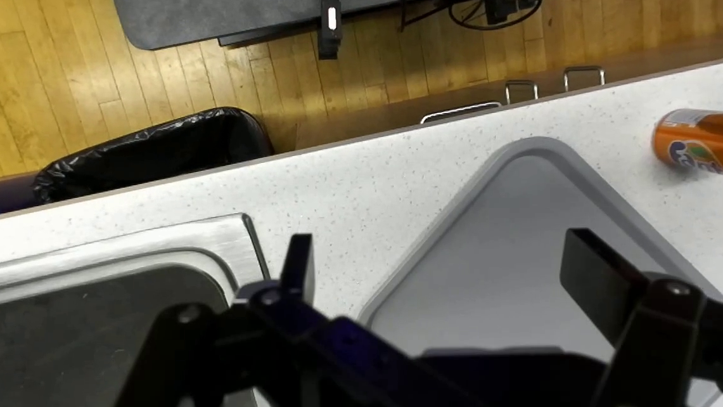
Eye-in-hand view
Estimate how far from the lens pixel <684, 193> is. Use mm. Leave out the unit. 505
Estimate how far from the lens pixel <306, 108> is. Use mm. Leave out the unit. 1295
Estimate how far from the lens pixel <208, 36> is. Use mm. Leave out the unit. 446
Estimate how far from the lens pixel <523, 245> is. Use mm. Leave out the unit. 492
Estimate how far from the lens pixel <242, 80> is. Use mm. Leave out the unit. 1256
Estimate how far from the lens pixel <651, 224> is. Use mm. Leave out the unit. 492
